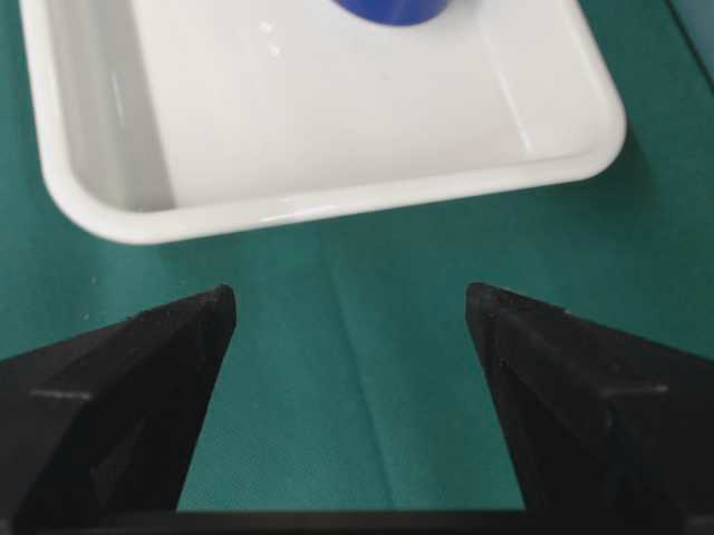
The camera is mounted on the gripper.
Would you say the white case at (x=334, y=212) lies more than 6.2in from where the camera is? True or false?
True.

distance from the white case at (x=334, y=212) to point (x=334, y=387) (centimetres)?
6.7cm.

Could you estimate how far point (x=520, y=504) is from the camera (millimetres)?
271mm.

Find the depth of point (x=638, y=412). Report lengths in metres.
0.083m.

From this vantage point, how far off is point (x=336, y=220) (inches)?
11.8in.

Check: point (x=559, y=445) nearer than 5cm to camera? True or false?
False.

